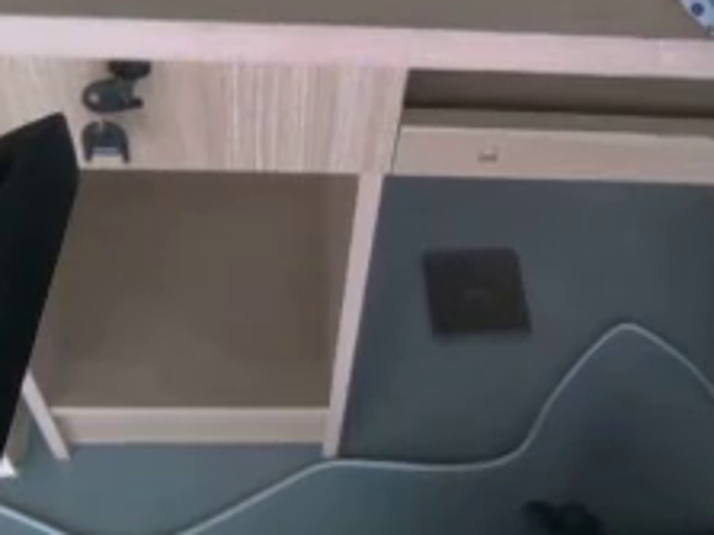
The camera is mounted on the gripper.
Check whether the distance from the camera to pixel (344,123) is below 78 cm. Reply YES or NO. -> YES.
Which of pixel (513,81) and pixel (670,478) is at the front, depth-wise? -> Pixel (513,81).
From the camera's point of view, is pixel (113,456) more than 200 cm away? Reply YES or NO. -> NO.
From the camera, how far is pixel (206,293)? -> Approximately 100.6 cm.
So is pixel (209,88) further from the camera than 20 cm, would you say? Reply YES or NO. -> YES.
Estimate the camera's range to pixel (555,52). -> Approximately 48.7 cm.
